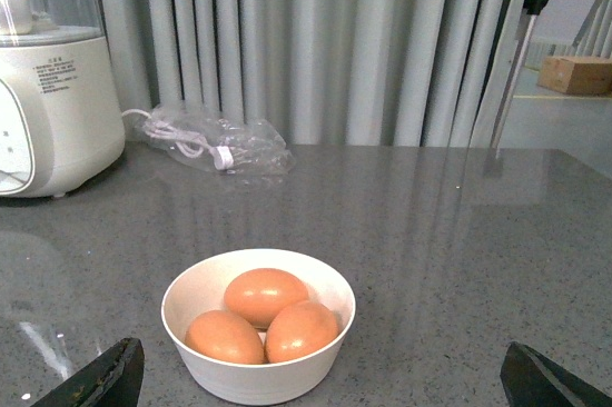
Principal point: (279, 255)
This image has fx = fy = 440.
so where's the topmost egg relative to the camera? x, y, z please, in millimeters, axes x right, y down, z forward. (-13, 24, 293)
